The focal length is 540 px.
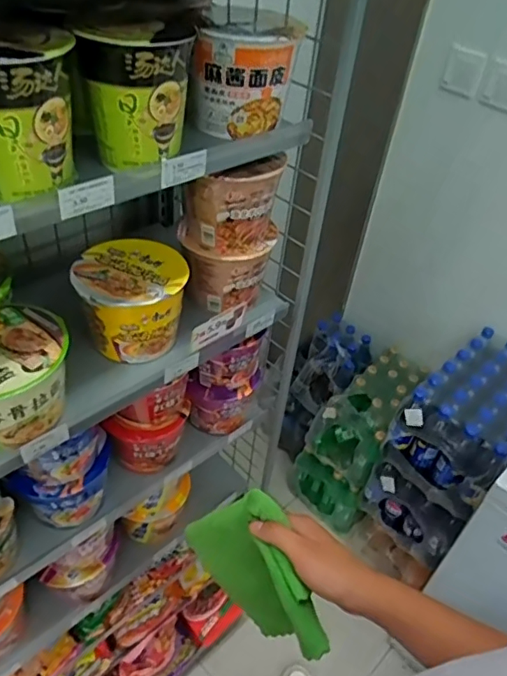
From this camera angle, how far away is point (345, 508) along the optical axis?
1668 millimetres

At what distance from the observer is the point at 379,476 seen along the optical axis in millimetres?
1420

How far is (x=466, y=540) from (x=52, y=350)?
0.903 m

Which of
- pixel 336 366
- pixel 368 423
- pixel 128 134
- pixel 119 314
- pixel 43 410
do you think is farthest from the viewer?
pixel 336 366

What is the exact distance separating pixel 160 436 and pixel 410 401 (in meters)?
0.677

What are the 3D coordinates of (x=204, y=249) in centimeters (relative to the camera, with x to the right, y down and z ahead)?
(-6.4, -11.5, 70.0)

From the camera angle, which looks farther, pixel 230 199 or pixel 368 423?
pixel 368 423

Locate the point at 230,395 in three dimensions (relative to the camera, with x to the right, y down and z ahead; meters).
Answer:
(-0.037, 0.092, 0.863)

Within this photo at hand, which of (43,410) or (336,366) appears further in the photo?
(336,366)

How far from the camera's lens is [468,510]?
1.246 meters

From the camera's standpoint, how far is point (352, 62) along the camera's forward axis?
584 millimetres

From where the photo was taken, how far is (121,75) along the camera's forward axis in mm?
449

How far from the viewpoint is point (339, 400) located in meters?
1.551

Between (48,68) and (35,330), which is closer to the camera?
(48,68)

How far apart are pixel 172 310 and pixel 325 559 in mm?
326

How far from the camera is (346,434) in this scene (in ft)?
5.277

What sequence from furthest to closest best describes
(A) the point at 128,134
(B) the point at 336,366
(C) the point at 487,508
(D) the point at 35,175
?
(B) the point at 336,366, (C) the point at 487,508, (A) the point at 128,134, (D) the point at 35,175

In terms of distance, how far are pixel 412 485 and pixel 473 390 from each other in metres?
0.278

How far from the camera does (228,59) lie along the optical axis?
0.538 metres

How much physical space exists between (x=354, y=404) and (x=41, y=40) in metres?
1.285

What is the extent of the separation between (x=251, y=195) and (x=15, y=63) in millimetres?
313

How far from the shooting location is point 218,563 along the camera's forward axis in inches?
22.95

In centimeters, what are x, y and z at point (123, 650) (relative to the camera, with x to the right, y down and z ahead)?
(-27.7, 66.8, 115.2)
